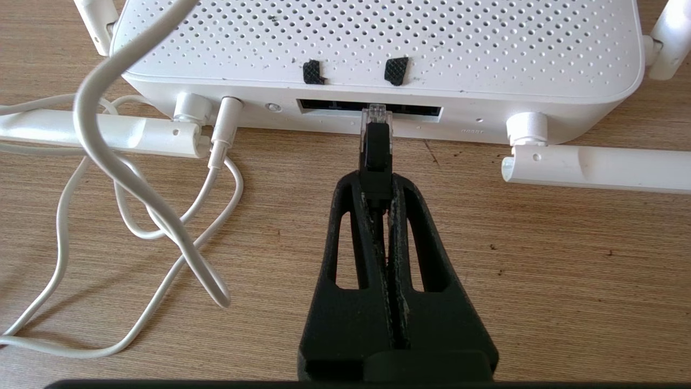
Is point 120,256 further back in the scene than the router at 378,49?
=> yep
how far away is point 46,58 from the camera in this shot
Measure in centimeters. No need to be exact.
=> 20 cm
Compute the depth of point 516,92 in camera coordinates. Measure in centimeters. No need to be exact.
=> 12 cm
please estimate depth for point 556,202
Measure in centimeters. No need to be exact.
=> 15 cm
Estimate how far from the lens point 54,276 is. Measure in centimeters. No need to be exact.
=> 14 cm
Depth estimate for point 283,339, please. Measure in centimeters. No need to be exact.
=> 14 cm
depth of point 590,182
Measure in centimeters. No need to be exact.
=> 12 cm
